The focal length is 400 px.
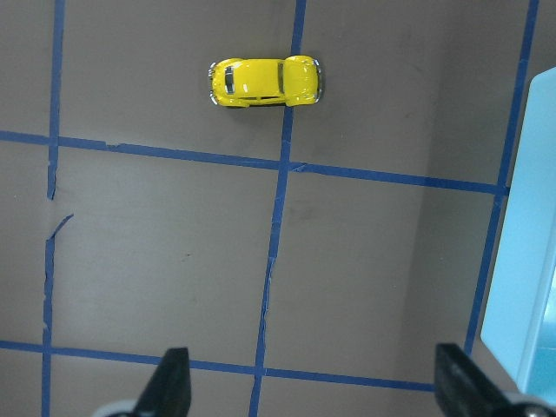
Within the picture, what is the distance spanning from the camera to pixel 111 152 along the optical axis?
0.428 metres

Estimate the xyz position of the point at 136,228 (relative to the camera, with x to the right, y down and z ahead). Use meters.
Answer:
(-0.161, 0.025, 0.441)

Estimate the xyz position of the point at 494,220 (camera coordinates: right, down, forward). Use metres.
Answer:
(0.234, 0.016, 0.444)

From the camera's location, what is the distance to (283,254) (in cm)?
44.8

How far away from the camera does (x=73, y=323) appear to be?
0.457 m

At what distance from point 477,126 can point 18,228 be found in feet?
1.672

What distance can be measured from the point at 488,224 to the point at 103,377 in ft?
1.556

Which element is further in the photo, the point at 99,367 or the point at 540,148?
the point at 99,367

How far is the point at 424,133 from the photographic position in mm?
429

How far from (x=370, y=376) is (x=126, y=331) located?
11.35 inches

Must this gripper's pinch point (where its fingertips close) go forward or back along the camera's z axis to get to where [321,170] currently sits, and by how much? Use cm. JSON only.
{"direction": "forward", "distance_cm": 27.4}

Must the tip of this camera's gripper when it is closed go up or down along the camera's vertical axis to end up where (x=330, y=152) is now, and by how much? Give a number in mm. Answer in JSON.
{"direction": "up", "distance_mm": 117}

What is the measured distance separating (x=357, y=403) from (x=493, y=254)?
234mm

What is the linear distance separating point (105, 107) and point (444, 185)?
1.218 feet

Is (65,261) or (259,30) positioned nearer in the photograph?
(259,30)

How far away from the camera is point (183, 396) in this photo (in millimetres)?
135

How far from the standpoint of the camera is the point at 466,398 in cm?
12.1

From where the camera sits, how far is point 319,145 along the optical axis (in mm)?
430

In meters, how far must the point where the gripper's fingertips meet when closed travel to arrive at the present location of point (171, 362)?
0.056

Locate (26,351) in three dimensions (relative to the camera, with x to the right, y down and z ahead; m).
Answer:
(-0.297, 0.169, 0.462)

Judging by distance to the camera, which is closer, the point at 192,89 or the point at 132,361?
the point at 192,89

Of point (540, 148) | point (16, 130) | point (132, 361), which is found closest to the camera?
point (540, 148)

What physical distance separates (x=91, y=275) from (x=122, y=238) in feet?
0.185

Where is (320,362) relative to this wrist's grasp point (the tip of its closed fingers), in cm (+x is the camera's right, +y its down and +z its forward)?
(3.2, 12.3, 30.9)

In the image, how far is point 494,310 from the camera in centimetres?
43.6

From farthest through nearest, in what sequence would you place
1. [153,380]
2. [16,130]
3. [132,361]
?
[132,361] → [16,130] → [153,380]

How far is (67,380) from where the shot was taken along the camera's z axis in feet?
1.538
